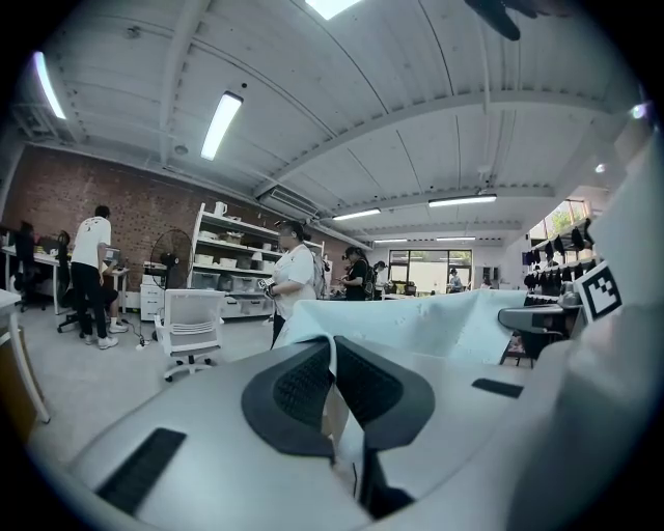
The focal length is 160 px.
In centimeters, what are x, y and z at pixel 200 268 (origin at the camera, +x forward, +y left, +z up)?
(230.7, 228.5, -8.2)

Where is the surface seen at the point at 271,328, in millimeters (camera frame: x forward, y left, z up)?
(2673, 1091, -1197)

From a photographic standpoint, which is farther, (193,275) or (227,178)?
(227,178)

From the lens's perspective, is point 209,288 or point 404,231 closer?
point 209,288

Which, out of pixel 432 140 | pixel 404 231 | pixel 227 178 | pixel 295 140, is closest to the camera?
pixel 432 140

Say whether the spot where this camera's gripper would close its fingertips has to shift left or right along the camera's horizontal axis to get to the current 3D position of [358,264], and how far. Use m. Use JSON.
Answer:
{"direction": "right", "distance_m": 0.377}

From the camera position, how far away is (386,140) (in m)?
1.727

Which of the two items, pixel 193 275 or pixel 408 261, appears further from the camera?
pixel 408 261

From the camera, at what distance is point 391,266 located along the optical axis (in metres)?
5.471

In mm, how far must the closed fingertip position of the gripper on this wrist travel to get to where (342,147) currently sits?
2270

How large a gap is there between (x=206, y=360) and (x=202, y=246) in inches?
85.52

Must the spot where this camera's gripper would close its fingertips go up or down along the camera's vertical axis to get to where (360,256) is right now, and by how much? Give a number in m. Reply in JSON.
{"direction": "up", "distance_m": 0.149}

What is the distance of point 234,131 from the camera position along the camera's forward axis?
160.8 cm

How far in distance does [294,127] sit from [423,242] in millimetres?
5135

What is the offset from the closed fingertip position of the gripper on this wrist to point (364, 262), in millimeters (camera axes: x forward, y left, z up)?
(2044, -466, 61)

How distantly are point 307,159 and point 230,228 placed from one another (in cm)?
207.9

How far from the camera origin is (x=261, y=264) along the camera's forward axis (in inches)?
121.16

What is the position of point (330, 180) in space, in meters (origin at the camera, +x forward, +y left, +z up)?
(2.892, 0.003, 1.633)

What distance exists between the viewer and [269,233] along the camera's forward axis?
3.236 m

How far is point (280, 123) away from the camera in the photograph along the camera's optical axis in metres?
1.576

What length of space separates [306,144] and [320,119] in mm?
501

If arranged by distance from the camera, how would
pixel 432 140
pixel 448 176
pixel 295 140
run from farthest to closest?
pixel 448 176, pixel 295 140, pixel 432 140

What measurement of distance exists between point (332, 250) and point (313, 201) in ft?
7.798

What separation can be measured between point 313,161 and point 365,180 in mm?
1146

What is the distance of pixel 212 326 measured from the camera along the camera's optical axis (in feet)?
3.541

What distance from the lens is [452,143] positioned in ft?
4.805

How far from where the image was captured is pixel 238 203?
10.280ft
